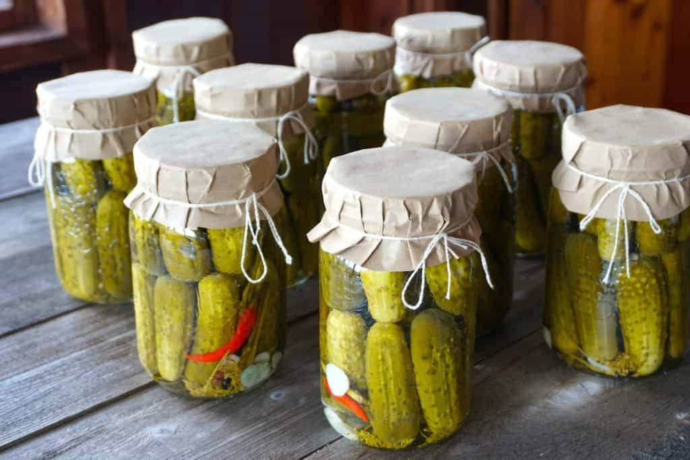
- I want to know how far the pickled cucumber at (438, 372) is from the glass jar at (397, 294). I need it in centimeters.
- 6.1 cm
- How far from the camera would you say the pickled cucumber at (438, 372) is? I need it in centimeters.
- 84.1 cm
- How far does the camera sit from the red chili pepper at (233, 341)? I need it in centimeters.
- 89.9 cm
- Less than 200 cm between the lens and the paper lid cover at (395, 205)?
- Yep
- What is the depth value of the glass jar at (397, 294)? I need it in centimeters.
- 82.0 cm
